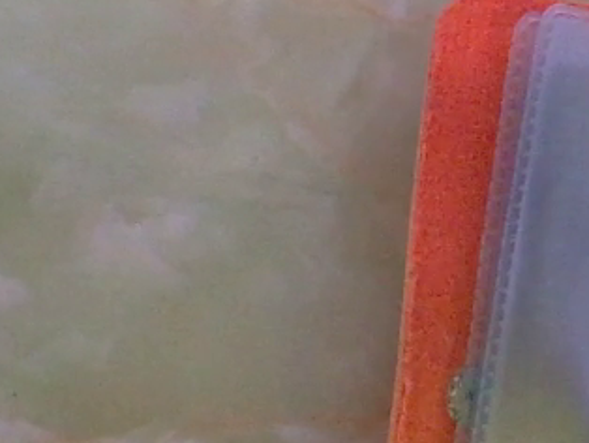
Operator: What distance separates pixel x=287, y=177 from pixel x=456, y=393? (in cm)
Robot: 3.7 centimeters
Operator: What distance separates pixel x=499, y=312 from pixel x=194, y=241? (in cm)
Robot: 4.3 centimeters
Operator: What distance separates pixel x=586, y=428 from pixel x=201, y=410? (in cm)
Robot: 5.4 centimeters
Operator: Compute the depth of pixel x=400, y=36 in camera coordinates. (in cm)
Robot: 10.8 centimeters
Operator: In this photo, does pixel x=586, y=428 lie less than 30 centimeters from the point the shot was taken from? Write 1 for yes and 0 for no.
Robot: 1
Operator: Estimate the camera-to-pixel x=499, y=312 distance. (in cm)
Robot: 10.5 centimeters
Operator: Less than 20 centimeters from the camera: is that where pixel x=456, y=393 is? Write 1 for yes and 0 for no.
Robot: 1
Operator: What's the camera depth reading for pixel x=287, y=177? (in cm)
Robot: 10.5 centimeters
